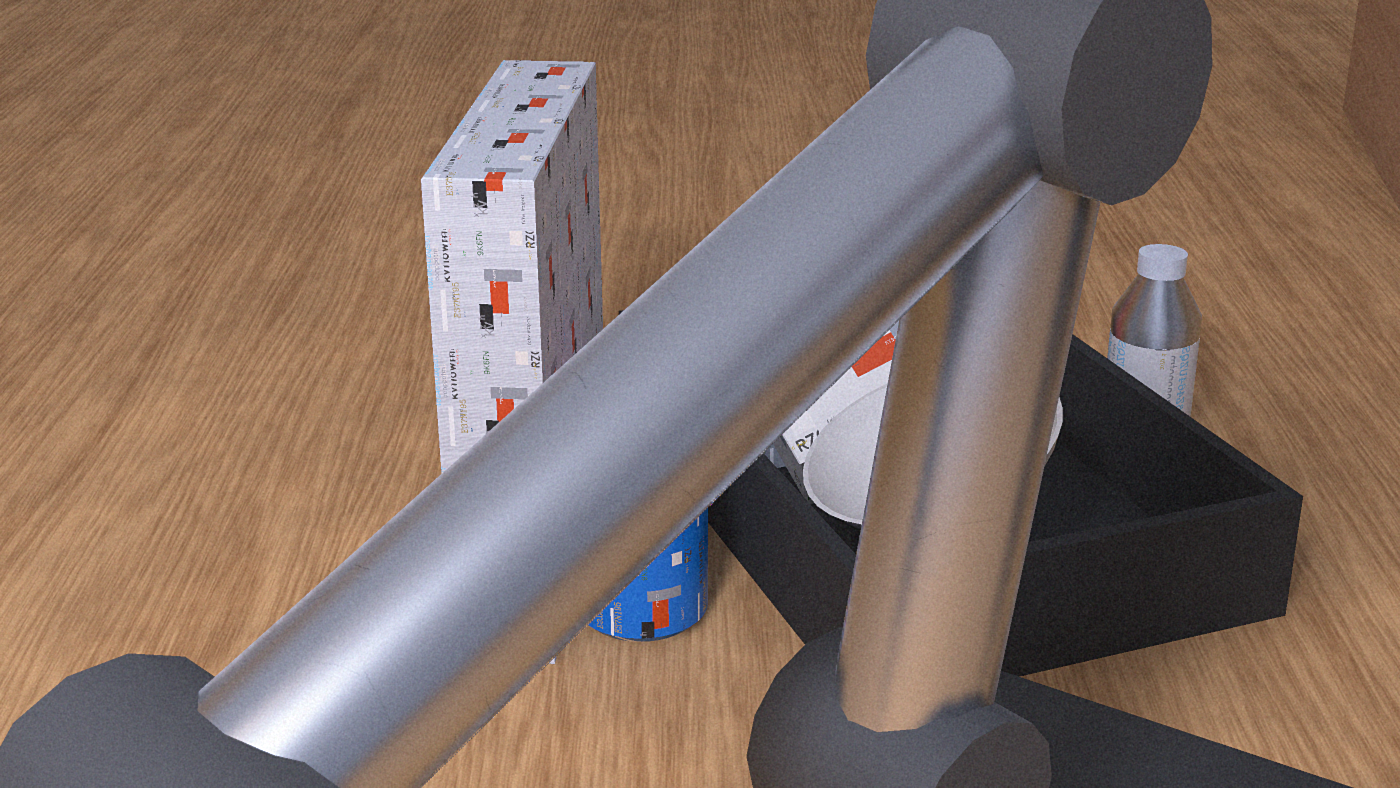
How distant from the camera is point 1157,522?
98.6 cm

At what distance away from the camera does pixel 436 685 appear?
1.439ft

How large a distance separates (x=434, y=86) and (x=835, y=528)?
3.417 feet

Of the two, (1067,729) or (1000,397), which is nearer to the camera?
(1000,397)

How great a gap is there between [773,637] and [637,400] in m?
0.573

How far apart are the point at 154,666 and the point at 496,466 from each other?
9.4 cm

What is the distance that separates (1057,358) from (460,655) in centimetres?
22.3

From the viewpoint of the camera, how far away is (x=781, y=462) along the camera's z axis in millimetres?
1198

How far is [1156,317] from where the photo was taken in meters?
1.172

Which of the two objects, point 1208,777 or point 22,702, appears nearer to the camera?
point 1208,777

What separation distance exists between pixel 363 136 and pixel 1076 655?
108.0 centimetres

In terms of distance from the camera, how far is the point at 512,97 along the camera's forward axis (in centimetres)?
101.3

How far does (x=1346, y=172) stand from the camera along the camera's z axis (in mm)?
1740

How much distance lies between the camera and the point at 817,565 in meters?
0.983

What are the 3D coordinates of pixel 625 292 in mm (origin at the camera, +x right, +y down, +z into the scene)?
(-59, -80, 1479)

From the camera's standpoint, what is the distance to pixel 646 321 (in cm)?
48.6

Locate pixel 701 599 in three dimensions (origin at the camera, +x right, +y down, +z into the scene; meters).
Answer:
(0.001, 0.112, 1.027)

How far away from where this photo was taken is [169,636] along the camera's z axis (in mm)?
1028

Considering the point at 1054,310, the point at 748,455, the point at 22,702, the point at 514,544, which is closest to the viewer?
the point at 514,544

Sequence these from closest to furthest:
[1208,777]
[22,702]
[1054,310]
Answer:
[1054,310] < [1208,777] < [22,702]

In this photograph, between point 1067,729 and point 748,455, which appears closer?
point 748,455

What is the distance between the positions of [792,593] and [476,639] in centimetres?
59.2

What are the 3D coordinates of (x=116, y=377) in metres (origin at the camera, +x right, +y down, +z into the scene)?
(-0.414, -0.012, 1.337)
